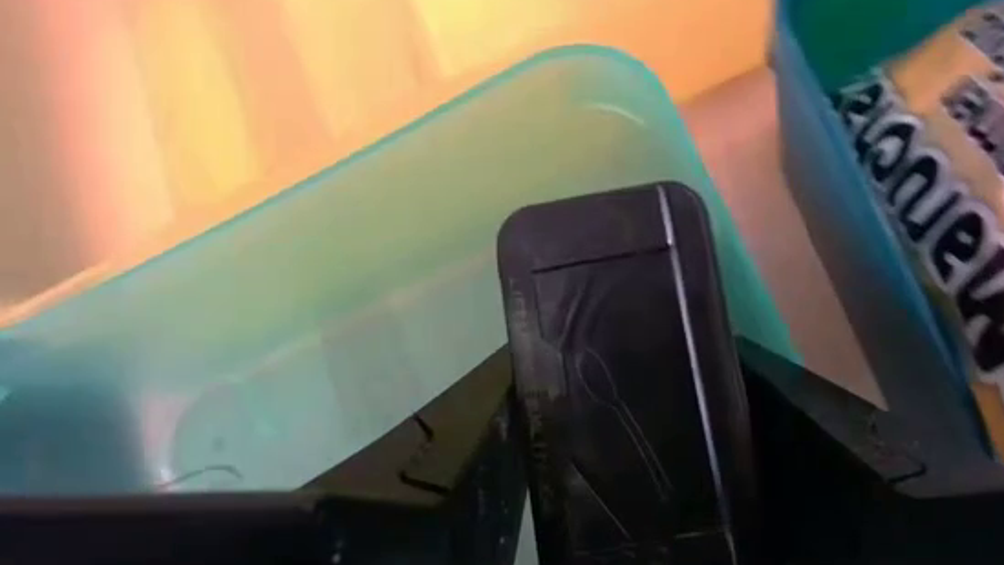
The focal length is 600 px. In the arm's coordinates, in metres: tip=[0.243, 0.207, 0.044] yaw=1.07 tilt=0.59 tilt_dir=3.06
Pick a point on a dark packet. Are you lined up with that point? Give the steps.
Dark packet: pixel (631, 383)
Going straight down, the gripper lands at: (640, 370)
Error right in the image ≈ 0.003 m
Error up in the image ≈ -0.002 m
Image right, in the arm's axes = (cos(yaw), sin(yaw)) = (cos(1.07), sin(1.07)) = (0.480, 0.877)
Image up, in the arm's axes = (-sin(yaw), cos(yaw)) = (-0.877, 0.480)
Move = error right × image right + error up × image up = 0.003 × (0.480, 0.877) + (-0.002) × (-0.877, 0.480) = (0.003, 0.002) m
Target = tip + move = (0.243, 0.207) + (0.003, 0.002) = (0.246, 0.209) m
Length of the move = √(0.003² + 0.002²) = 0.004 m
Lined up (within 0.02 m)? 0.004 < 0.02, so yes
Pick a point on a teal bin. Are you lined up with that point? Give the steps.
Teal bin: pixel (366, 291)
Going straight down, the gripper lands at: (640, 370)
Error right in the image ≈ -0.095 m
Error up in the image ≈ 0.024 m
Image right, in the arm's axes = (cos(yaw), sin(yaw)) = (cos(1.07), sin(1.07)) = (0.480, 0.877)
Image up, in the arm's axes = (-sin(yaw), cos(yaw)) = (-0.877, 0.480)
Move = error right × image right + error up × image up = -0.095 × (0.480, 0.877) + 0.024 × (-0.877, 0.480) = (-0.067, -0.072) m
Target = tip + move = (0.243, 0.207) + (-0.067, -0.072) = (0.176, 0.135) m
Length of the move = √((-0.067)² + (-0.072)²) = 0.098 m
Lined up (within 0.02 m)? 0.098 ≥ 0.02, so no
